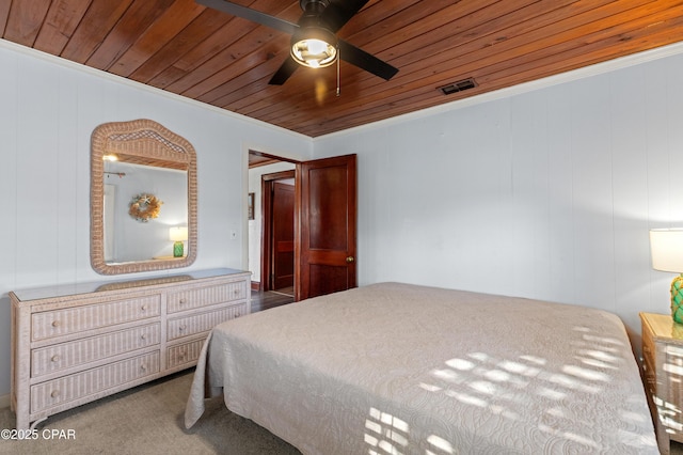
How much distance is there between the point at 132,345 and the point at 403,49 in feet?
9.32

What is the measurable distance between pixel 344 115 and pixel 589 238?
2494 mm

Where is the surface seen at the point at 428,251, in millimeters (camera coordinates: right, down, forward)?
(883, 244, 3309)

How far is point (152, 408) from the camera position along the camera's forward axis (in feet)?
7.31

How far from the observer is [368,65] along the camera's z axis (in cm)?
187

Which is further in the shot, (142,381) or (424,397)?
(142,381)

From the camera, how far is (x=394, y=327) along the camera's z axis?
6.05 ft

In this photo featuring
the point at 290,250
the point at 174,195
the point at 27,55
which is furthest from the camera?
the point at 290,250

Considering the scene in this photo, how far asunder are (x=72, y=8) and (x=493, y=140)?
3108mm

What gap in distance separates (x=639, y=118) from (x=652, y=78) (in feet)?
0.88

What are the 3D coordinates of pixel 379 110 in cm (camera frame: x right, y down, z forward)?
(39, -121, 337)

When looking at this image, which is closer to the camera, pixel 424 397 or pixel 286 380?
pixel 424 397

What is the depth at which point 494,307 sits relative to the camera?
2332 millimetres

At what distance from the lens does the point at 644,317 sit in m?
2.08

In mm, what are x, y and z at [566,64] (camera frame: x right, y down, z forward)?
(1655, -1199, 2400)

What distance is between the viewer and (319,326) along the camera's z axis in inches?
72.1

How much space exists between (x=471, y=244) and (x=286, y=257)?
13.7 ft

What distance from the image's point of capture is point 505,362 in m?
1.37

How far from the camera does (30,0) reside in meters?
1.75

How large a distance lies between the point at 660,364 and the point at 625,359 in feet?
2.03

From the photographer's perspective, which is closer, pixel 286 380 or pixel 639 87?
pixel 286 380

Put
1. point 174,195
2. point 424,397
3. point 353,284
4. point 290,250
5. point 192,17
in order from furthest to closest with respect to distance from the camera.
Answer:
point 290,250 → point 353,284 → point 174,195 → point 192,17 → point 424,397

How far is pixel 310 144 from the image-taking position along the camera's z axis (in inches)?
175
